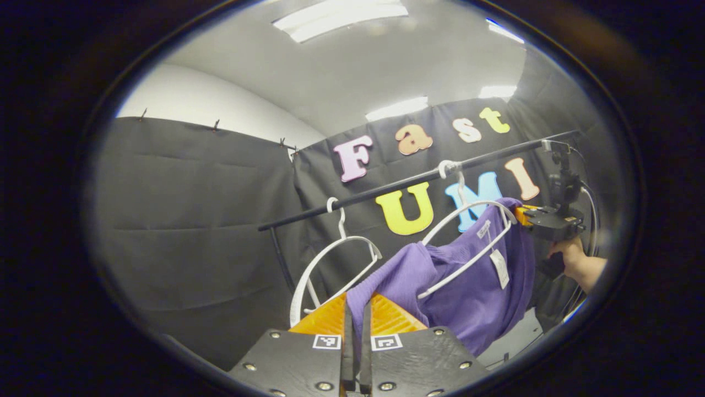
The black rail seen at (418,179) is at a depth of 304 mm.
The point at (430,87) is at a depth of 2132 mm.
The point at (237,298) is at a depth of 539 mm.
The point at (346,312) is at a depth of 99 mm.
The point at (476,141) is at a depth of 781 mm.
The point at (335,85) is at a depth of 2037 mm.
